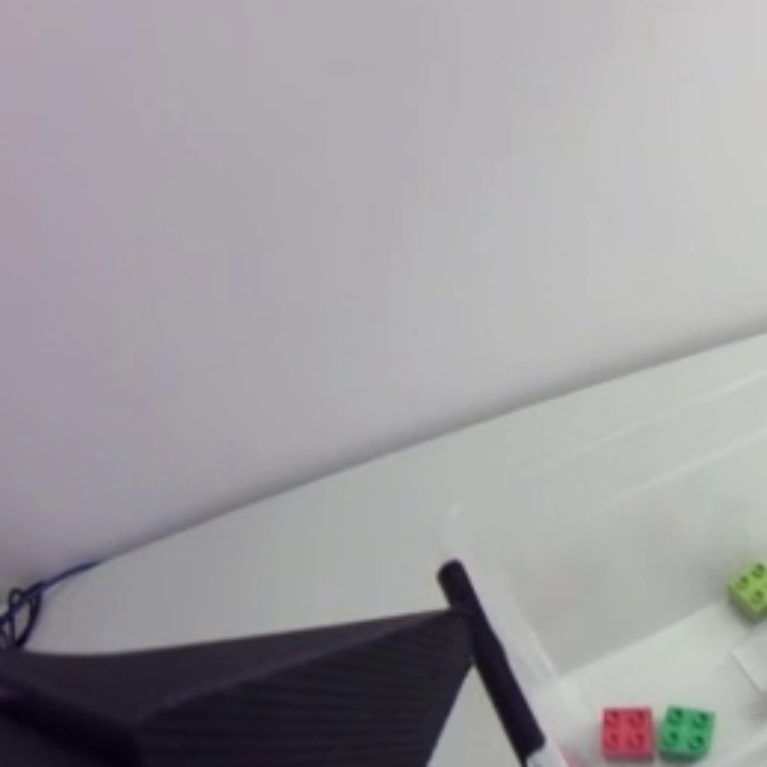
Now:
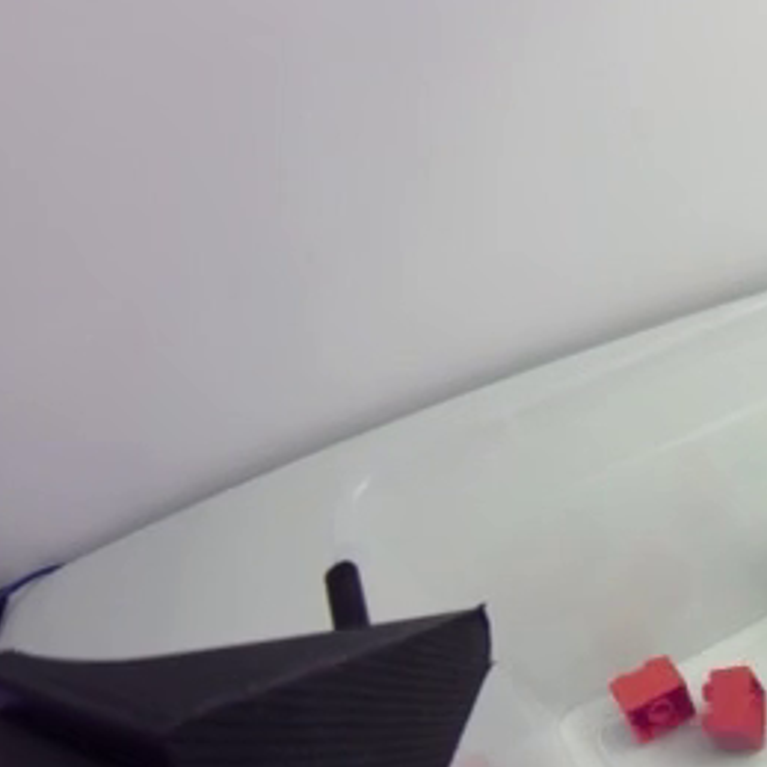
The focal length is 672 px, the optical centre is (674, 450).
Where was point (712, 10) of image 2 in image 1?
[678, 127]
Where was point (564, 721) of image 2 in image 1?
[561, 682]
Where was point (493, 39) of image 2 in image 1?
[504, 151]
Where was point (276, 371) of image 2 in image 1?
[311, 405]
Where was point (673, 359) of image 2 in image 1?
[647, 433]
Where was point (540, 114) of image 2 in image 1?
[538, 210]
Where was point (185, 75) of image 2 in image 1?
[251, 163]
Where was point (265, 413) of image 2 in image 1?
[297, 438]
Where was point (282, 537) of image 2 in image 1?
[316, 542]
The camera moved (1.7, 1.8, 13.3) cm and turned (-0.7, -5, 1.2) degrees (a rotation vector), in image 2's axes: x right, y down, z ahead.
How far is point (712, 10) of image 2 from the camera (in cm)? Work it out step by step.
Match in image 1: (678, 127)
Lens distortion: too large to triangulate
Estimated depth ≈ 38.8 cm
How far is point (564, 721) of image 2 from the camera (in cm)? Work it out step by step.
Match in image 1: (561, 682)
Lens distortion: too large to triangulate
Estimated depth ≈ 31.9 cm
